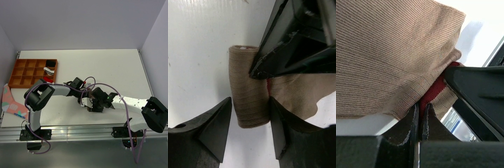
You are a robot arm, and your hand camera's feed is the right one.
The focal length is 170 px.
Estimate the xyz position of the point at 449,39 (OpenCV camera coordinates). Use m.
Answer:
(0.022, -0.034, 0.123)

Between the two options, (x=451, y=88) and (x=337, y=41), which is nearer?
(x=337, y=41)

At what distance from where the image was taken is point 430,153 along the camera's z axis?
0.03m

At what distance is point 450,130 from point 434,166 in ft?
1.00

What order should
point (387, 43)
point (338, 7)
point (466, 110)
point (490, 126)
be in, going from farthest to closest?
point (466, 110)
point (490, 126)
point (387, 43)
point (338, 7)

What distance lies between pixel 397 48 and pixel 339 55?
0.103 ft

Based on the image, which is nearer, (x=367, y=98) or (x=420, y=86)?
(x=367, y=98)

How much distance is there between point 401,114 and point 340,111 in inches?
2.08

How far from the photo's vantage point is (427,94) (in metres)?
0.14

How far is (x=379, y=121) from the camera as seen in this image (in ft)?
0.41

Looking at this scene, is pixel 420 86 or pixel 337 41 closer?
pixel 337 41

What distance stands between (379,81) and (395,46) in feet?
0.07

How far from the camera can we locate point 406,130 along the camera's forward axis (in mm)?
85

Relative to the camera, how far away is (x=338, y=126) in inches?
3.80

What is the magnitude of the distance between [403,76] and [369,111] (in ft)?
0.10

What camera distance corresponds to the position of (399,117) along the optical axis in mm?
133

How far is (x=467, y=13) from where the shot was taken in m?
0.15

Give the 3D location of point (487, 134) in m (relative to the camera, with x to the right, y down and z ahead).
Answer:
(0.066, 0.050, 0.158)

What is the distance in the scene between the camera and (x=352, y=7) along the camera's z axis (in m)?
0.07

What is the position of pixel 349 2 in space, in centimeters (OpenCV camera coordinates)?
(-2.7, -3.1, 6.5)

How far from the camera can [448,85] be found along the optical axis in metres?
0.14

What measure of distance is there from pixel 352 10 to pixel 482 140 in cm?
14.9

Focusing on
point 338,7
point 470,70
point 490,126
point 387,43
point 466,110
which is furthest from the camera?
point 466,110
